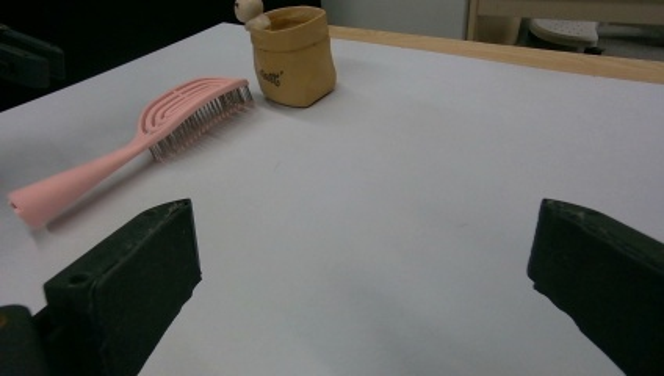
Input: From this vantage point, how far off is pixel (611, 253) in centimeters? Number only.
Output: 6.6
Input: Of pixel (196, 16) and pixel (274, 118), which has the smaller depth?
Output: pixel (274, 118)
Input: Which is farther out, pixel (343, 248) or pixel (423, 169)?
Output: pixel (423, 169)
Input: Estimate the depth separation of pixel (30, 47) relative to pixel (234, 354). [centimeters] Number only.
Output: 9.9
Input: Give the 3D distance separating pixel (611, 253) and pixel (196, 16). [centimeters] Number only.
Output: 159.4
